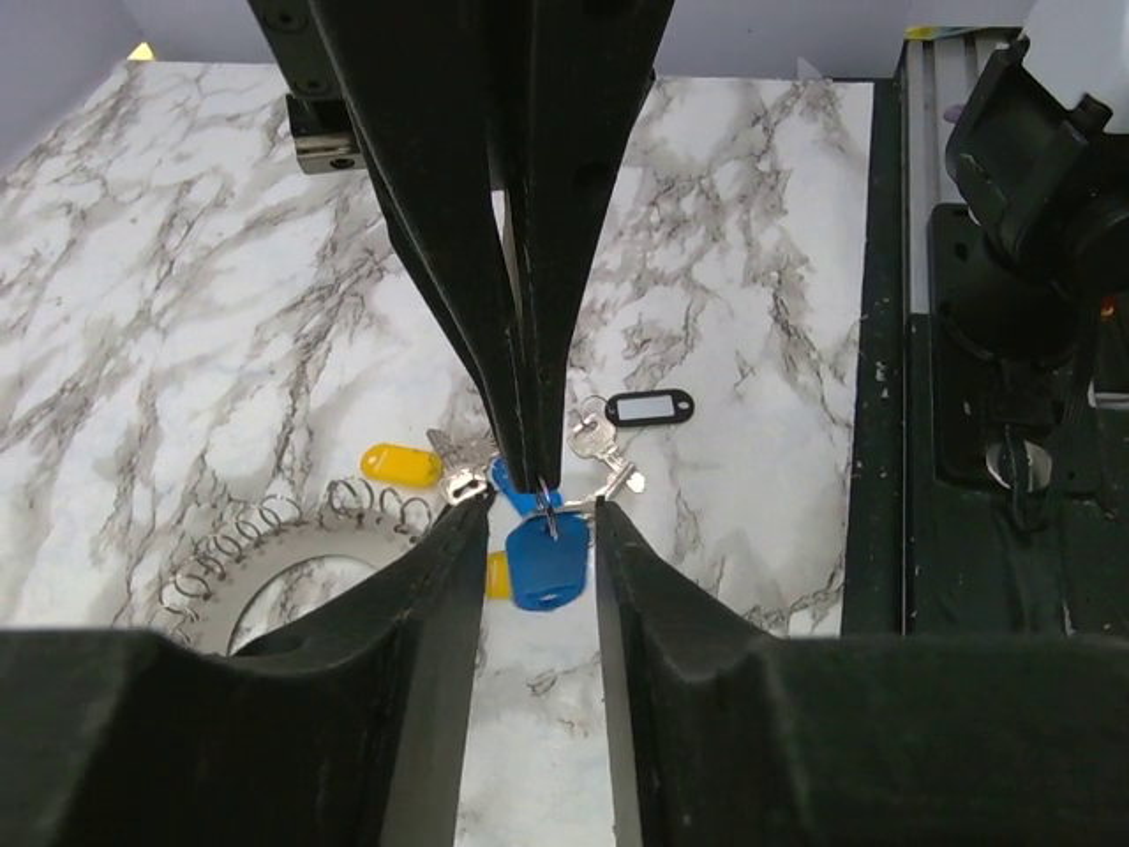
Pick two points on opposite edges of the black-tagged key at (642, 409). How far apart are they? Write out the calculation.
True size ≈ 4.8 cm
Edge pixels: (605, 412), (693, 405)
Size in the image = √((693 − 605)² + (412 − 405)²) = 88 px
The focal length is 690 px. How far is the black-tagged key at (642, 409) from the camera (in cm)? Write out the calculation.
Depth = focal length × true size ÷ size in the image = 690 × 4.8 ÷ 88 = 37.6 cm
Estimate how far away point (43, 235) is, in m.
0.538
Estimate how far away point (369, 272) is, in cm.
46.8
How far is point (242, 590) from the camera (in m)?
0.347
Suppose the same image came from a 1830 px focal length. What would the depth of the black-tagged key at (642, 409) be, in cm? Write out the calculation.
Depth = focal length × true size ÷ size in the image = 1830 × 4.8 ÷ 88 = 99.8 cm
